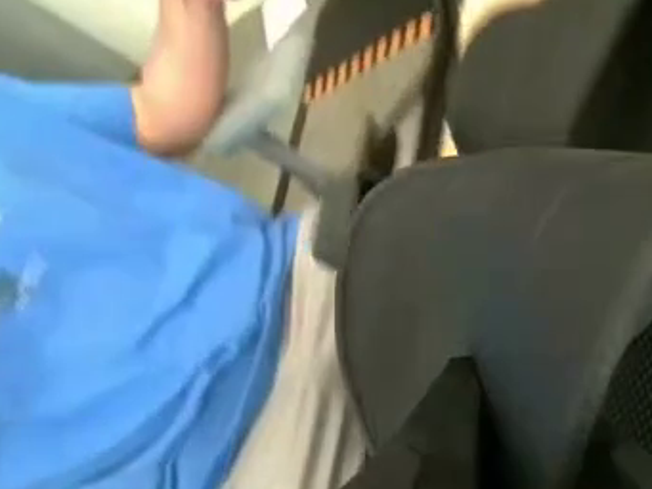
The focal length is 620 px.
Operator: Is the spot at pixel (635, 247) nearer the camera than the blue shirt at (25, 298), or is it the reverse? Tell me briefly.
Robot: That's the spot at pixel (635, 247).
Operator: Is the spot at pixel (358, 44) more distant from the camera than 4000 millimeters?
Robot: no
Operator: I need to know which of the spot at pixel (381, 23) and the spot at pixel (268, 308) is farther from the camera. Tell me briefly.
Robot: The spot at pixel (381, 23) is deeper.
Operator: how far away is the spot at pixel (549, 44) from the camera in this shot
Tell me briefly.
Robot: Somewhere near 233 millimeters.
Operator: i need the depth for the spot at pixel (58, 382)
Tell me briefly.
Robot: It's about 693 millimeters away.
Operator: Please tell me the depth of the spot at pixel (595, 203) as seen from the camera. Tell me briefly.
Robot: It's roughly 82 millimeters from the lens.
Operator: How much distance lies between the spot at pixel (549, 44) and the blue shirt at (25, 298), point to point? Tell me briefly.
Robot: 628 millimeters or so.
